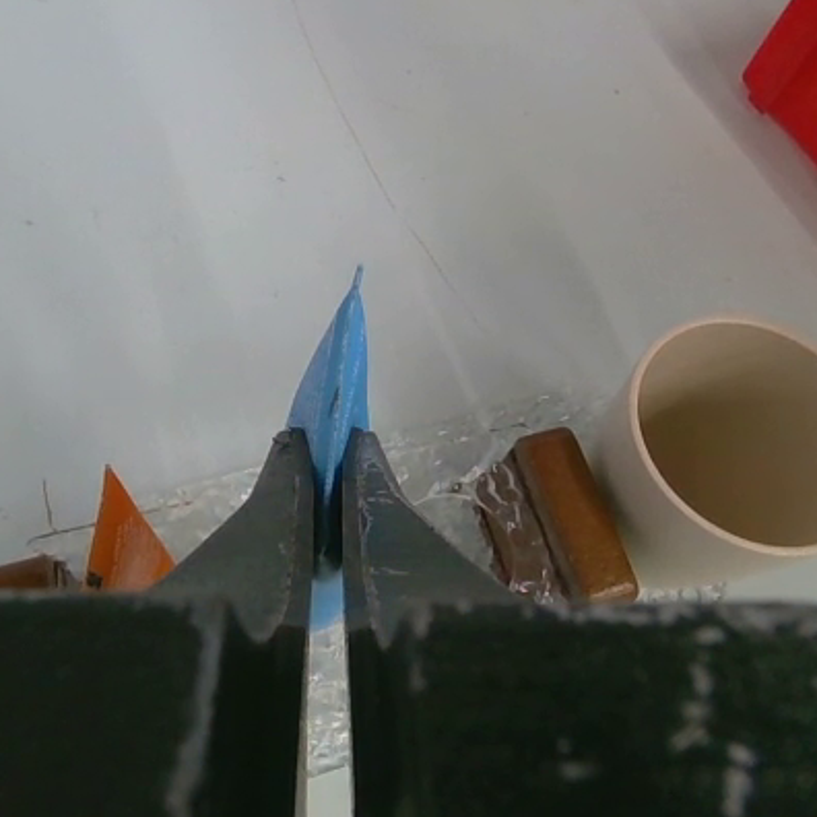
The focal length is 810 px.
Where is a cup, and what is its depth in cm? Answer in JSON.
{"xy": [743, 459], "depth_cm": 29.3}
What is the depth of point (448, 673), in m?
0.033
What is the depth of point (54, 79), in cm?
43.8
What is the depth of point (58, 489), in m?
0.331
